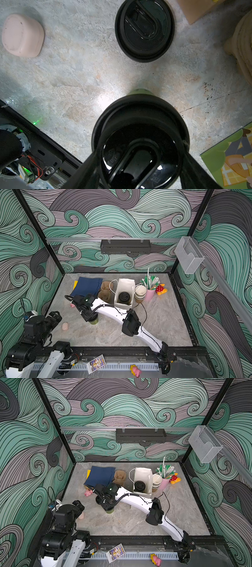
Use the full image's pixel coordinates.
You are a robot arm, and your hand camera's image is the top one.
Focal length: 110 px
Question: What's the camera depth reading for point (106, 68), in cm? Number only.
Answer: 19.4

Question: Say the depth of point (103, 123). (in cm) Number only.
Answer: 9.6

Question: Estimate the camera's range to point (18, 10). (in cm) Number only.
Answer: 19.3

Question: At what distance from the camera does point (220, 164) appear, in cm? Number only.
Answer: 16.8

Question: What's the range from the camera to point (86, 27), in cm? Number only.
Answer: 18.3

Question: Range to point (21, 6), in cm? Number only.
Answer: 19.1

